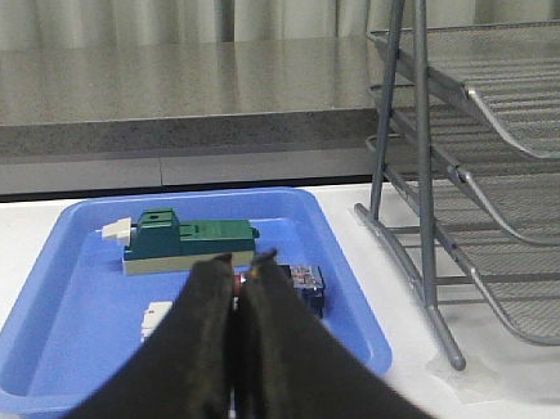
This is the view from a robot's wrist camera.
[request] How far off is point [474, 184] from whoever took this picture?
1) 649 millimetres 2) 262 millimetres 3) 412 millimetres
[reply] 3)
[request] How far off is point [250, 8] from whoever took this picture?
1) 2365 millimetres 2) 1329 millimetres
[reply] 2)
[request] How far off is point [274, 160] from whoever took this picture?
1) 1658 millimetres 2) 761 millimetres
[reply] 2)
[request] How far off is point [143, 406] from whoever took this picture?
1) 195 millimetres 2) 118 millimetres 3) 44 millimetres 4) 72 millimetres
[reply] 4)
[request] How far off is point [206, 356] from whoever took this picture?
1) 167 millimetres 2) 85 millimetres
[reply] 2)
